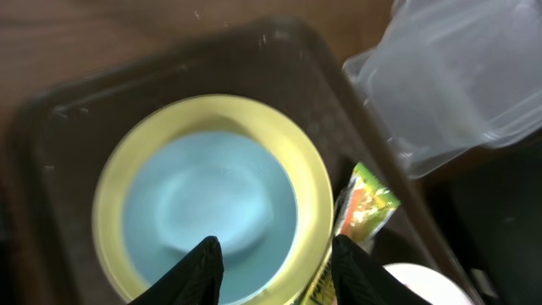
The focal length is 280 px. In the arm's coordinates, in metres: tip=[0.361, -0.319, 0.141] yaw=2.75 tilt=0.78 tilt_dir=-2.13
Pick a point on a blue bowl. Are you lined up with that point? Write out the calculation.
Blue bowl: pixel (212, 189)
Spot straight below the gripper: (243, 244)
Offset right in the image ~ -0.029 m
Offset up in the image ~ 0.046 m
Image right, in the arm's axes = (cos(yaw), sin(yaw)) = (cos(2.75), sin(2.75)) = (-0.924, 0.382)
Image up, in the arm's axes = (-sin(yaw), cos(yaw)) = (-0.382, -0.924)
Move = offset right * image right + offset up * image up = -0.029 * (-0.924, 0.382) + 0.046 * (-0.382, -0.924) = (0.009, -0.054) m
Target = tip + move = (0.361, -0.319) + (0.009, -0.054) = (0.370, -0.373) m
Length of the move = sqrt(0.009**2 + (-0.054)**2) = 0.055 m
Lined up (within 0.02 m)? 0.055 >= 0.02, so no
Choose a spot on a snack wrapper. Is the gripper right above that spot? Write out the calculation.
Snack wrapper: pixel (367, 203)
Spot straight below the gripper: (243, 244)
Offset right in the image ~ 0.107 m
Offset up in the image ~ 0.034 m
Image right, in the arm's axes = (cos(yaw), sin(yaw)) = (cos(2.75), sin(2.75)) = (-0.924, 0.382)
Image up, in the arm's axes = (-sin(yaw), cos(yaw)) = (-0.382, -0.924)
Move = offset right * image right + offset up * image up = 0.107 * (-0.924, 0.382) + 0.034 * (-0.382, -0.924) = (-0.112, 0.009) m
Target = tip + move = (0.361, -0.319) + (-0.112, 0.009) = (0.249, -0.310) m
Length of the move = sqrt((-0.112)**2 + 0.009**2) = 0.112 m
Lined up (within 0.02 m)? 0.112 >= 0.02, so no
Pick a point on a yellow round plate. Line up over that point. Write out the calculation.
Yellow round plate: pixel (235, 114)
Spot straight below the gripper: (243, 244)
Offset right in the image ~ -0.012 m
Offset up in the image ~ 0.111 m
Image right, in the arm's axes = (cos(yaw), sin(yaw)) = (cos(2.75), sin(2.75)) = (-0.924, 0.382)
Image up, in the arm's axes = (-sin(yaw), cos(yaw)) = (-0.382, -0.924)
Move = offset right * image right + offset up * image up = -0.012 * (-0.924, 0.382) + 0.111 * (-0.382, -0.924) = (-0.031, -0.107) m
Target = tip + move = (0.361, -0.319) + (-0.031, -0.107) = (0.330, -0.426) m
Length of the move = sqrt((-0.031)**2 + (-0.107)**2) = 0.111 m
Lined up already (within 0.02 m)? 0.111 >= 0.02, so no
